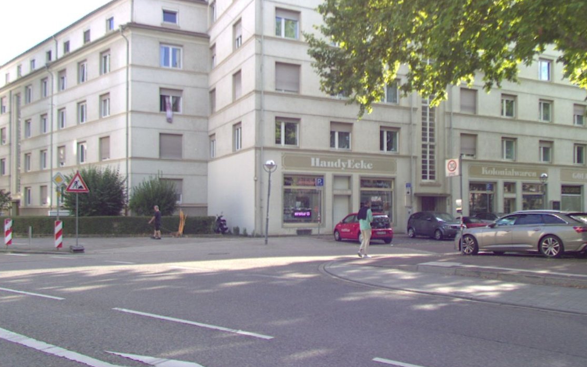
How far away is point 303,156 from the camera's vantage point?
29873 mm

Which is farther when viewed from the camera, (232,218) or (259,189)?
(232,218)

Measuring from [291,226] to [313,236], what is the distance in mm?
1436

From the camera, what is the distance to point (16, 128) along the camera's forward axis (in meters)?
50.6

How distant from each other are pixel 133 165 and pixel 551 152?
3031 centimetres

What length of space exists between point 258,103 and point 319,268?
54.2ft

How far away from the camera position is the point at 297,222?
2983 cm

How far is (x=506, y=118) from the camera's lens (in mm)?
36954

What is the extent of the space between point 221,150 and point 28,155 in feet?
76.5

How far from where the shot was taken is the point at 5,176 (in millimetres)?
51589

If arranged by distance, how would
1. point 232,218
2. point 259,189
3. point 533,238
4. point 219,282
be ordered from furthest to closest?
point 232,218, point 259,189, point 533,238, point 219,282

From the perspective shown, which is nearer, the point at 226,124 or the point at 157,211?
the point at 157,211

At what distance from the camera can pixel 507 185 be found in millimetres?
37111

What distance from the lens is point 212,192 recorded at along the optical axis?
35528 millimetres

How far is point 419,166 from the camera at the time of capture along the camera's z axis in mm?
33653

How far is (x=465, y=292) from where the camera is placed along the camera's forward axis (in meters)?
9.69

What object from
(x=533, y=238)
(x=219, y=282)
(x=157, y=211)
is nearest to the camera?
(x=219, y=282)

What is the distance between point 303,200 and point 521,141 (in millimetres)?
16840

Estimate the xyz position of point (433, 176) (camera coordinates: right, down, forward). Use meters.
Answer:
(9.32, -0.47, 34.59)

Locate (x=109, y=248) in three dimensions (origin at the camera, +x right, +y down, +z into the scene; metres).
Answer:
(-7.77, 2.68, 21.93)

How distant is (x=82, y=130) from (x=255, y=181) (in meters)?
18.1

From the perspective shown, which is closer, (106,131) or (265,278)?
(265,278)

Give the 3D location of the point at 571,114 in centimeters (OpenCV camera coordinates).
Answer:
(2136, -513, 4014)
